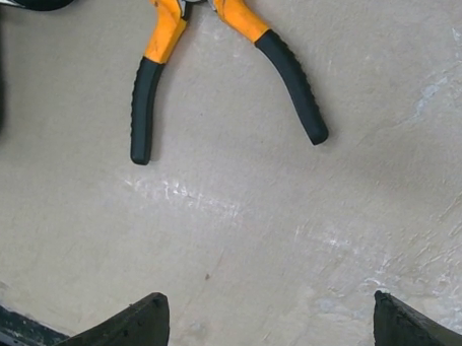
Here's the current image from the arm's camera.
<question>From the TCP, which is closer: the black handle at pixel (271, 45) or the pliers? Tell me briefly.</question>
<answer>Nearer: the black handle</answer>
